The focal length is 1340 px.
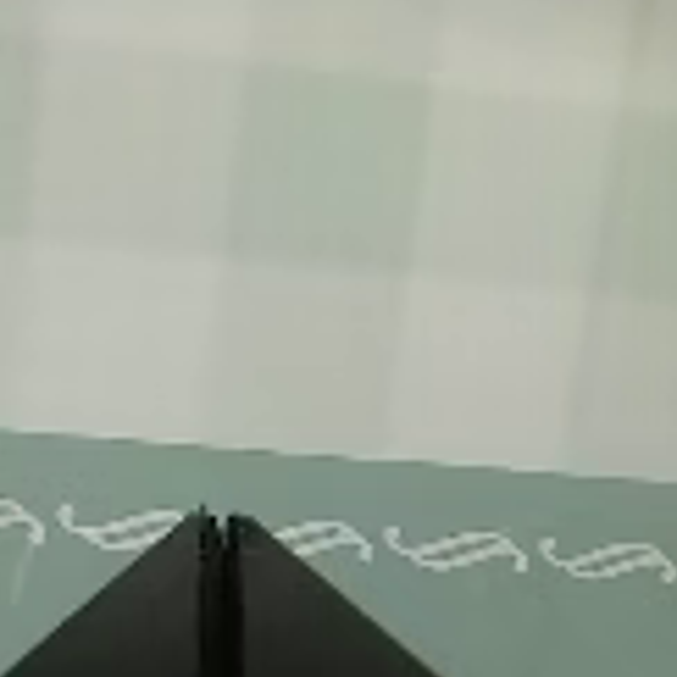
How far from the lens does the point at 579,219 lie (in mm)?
288

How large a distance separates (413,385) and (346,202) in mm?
42

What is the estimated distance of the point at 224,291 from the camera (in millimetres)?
274

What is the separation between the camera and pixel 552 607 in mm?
299

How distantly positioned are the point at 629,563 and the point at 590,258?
0.069 meters

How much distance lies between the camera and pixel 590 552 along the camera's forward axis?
29.9 centimetres

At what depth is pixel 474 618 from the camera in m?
0.296

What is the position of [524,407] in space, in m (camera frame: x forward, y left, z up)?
(0.291, -0.040, -0.015)

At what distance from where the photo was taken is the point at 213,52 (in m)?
0.266

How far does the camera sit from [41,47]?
0.259 metres

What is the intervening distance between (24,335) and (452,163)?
0.311ft

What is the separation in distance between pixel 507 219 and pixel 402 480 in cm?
6.0

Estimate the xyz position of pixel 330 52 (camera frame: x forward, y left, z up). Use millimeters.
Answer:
(271, 2, 58)

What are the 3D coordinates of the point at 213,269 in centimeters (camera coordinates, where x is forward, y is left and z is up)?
(27.3, 2.6, 1.4)

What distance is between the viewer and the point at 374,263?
0.280 meters

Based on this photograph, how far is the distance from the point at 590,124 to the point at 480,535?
91mm

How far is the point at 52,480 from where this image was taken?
0.892 ft

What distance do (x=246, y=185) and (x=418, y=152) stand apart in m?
0.037
